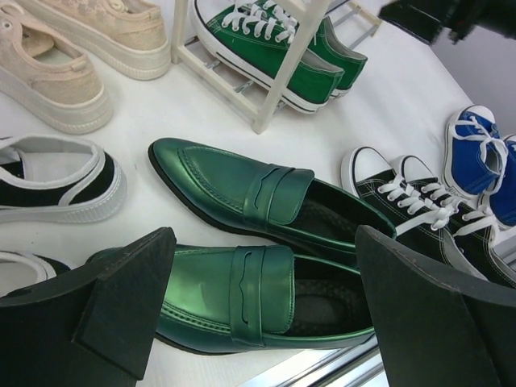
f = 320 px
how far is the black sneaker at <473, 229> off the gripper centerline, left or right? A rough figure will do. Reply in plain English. Laterally, the black sneaker at <473, 229> lies away from the gripper tips by 11 inches to the right.
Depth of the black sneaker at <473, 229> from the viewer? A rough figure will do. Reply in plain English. From the lens, the black sneaker at <473, 229> is about 16 inches away.
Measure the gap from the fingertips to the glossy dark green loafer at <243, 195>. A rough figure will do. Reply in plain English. The gap between the jaw tips and the glossy dark green loafer at <243, 195> is about 8 inches.
